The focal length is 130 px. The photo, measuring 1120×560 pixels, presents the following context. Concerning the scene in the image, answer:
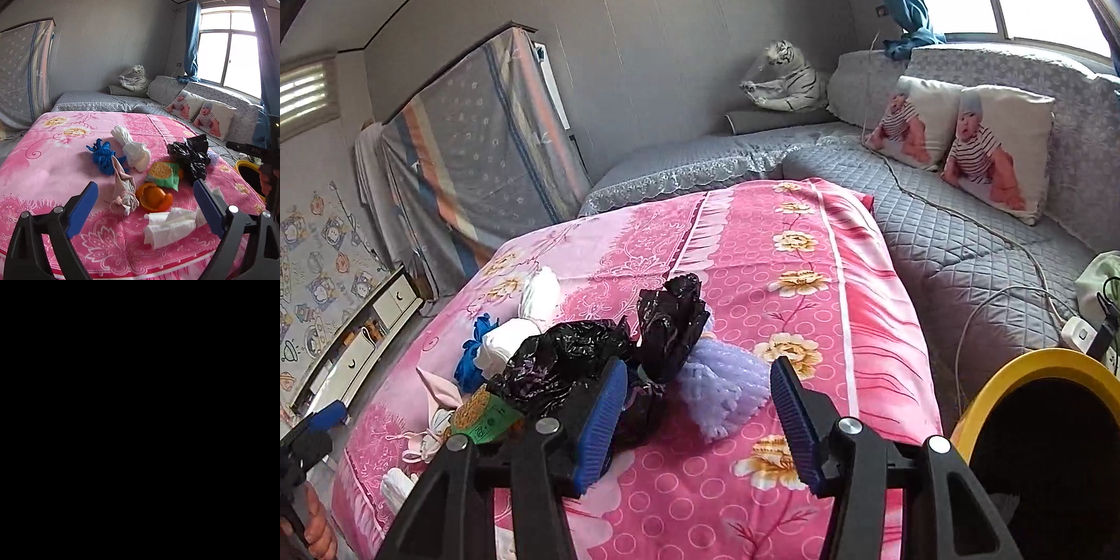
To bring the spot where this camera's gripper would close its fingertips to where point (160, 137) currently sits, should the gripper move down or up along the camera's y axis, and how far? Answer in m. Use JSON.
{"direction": "up", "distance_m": 0.051}

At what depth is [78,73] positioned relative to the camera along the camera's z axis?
187.9cm

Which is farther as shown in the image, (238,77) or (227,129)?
(238,77)

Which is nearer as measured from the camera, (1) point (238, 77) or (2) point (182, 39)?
(1) point (238, 77)

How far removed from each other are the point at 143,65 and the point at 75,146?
8.123 ft

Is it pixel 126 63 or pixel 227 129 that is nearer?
pixel 227 129

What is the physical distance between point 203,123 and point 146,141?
98.7 cm

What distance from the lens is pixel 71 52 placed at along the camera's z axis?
5.316 feet

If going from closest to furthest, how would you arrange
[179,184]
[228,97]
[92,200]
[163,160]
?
[92,200]
[179,184]
[163,160]
[228,97]

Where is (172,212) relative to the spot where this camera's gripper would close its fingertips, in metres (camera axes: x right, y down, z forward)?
(0.034, 0.049, 0.013)

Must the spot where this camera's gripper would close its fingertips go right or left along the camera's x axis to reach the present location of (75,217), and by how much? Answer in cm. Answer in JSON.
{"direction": "left", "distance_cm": 4.8}

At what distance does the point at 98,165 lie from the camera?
0.287 m

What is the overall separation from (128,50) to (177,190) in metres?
2.543

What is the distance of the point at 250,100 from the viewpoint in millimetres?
1138

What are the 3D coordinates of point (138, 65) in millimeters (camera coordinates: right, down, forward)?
(-31, -1255, 1991)

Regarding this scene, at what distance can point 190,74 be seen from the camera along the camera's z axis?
1773 millimetres

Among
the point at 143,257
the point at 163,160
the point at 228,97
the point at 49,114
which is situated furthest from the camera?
the point at 228,97

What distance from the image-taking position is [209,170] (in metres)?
0.325

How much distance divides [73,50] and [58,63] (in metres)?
0.321

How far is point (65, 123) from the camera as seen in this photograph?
456 mm

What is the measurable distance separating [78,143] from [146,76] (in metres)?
2.365

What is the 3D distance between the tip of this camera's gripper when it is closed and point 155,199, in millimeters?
96

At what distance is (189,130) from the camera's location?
2.121 feet

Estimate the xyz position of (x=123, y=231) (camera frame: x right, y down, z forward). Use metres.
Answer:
(-0.026, 0.132, 0.158)

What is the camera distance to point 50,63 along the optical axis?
1528mm

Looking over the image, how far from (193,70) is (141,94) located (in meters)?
1.002

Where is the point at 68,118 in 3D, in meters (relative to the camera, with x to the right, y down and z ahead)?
(-0.307, -0.094, 0.504)
